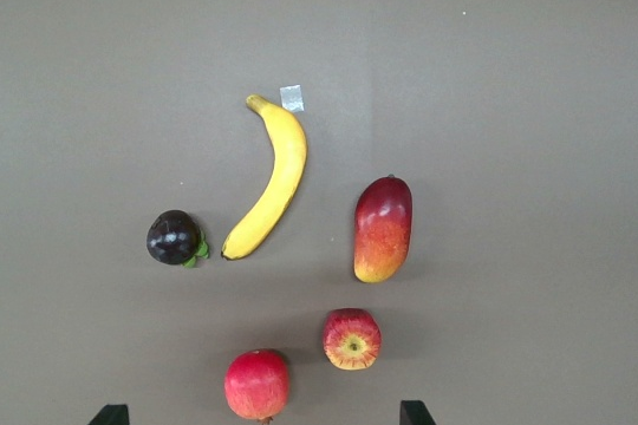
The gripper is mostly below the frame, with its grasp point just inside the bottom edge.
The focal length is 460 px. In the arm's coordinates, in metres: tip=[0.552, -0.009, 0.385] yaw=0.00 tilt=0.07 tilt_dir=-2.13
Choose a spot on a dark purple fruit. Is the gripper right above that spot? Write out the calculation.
Dark purple fruit: at (173, 239)
Where the gripper would land: (301, 242)
Gap right in the image ≈ -0.138 m
Gap up in the image ≈ 0.014 m
Image right, in the arm's axes = (cos(yaw), sin(yaw)) = (cos(0.00), sin(0.00)) = (1.000, 0.000)
Image up, in the arm's axes = (-sin(yaw), cos(yaw)) = (0.000, 1.000)
Move = gap right × image right + gap up × image up = -0.138 × (1.000, 0.000) + 0.014 × (0.000, 1.000) = (-0.138, 0.014) m
Goal = tip + move = (0.552, -0.009) + (-0.138, 0.014) = (0.414, 0.005) m
Length of the move = √((-0.138)² + 0.014²) = 0.139 m
Lined up (within 0.02 m)? 0.139 ≥ 0.02, so no
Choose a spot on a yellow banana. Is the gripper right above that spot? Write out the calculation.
Yellow banana: at (272, 180)
Where the gripper would land: (301, 242)
Gap right in the image ≈ -0.029 m
Gap up in the image ≈ 0.076 m
Image right, in the arm's axes = (cos(yaw), sin(yaw)) = (cos(0.00), sin(0.00)) = (1.000, 0.000)
Image up, in the arm's axes = (-sin(yaw), cos(yaw)) = (0.000, 1.000)
Move = gap right × image right + gap up × image up = -0.029 × (1.000, 0.000) + 0.076 × (0.000, 1.000) = (-0.029, 0.076) m
Goal = tip + move = (0.552, -0.009) + (-0.029, 0.076) = (0.523, 0.067) m
Length of the move = √((-0.029)² + 0.076²) = 0.081 m
Lined up (within 0.02 m)? 0.081 ≥ 0.02, so no
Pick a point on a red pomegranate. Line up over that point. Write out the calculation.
Red pomegranate: at (259, 385)
Where the gripper would land: (301, 242)
Gap right in the image ≈ -0.047 m
Gap up in the image ≈ -0.152 m
Image right, in the arm's axes = (cos(yaw), sin(yaw)) = (cos(0.00), sin(0.00)) = (1.000, 0.000)
Image up, in the arm's axes = (-sin(yaw), cos(yaw)) = (0.000, 1.000)
Move = gap right × image right + gap up × image up = -0.047 × (1.000, 0.000) + (-0.152) × (0.000, 1.000) = (-0.047, -0.152) m
Goal = tip + move = (0.552, -0.009) + (-0.047, -0.152) = (0.505, -0.161) m
Length of the move = √((-0.047)² + (-0.152)²) = 0.159 m
Lined up to begin with (within 0.02 m)? 0.159 ≥ 0.02, so no
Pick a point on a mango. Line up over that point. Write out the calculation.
Mango: at (384, 229)
Where the gripper would land: (301, 242)
Gap right in the image ≈ 0.092 m
Gap up in the image ≈ 0.021 m
Image right, in the arm's axes = (cos(yaw), sin(yaw)) = (cos(0.00), sin(0.00)) = (1.000, 0.000)
Image up, in the arm's axes = (-sin(yaw), cos(yaw)) = (0.000, 1.000)
Move = gap right × image right + gap up × image up = 0.092 × (1.000, 0.000) + 0.021 × (0.000, 1.000) = (0.092, 0.021) m
Goal = tip + move = (0.552, -0.009) + (0.092, 0.021) = (0.644, 0.012) m
Length of the move = √(0.092² + 0.021²) = 0.094 m
Lined up to begin with (within 0.02 m)? 0.094 ≥ 0.02, so no
